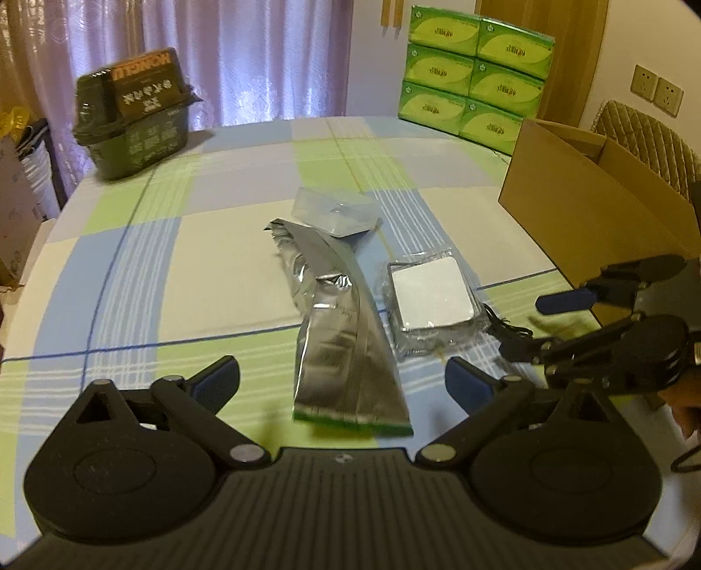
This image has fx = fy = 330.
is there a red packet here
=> No.
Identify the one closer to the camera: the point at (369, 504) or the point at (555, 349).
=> The point at (369, 504).
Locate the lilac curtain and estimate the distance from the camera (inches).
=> (246, 57), 42.6 in
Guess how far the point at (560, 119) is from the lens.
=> Approximately 28.6 in.
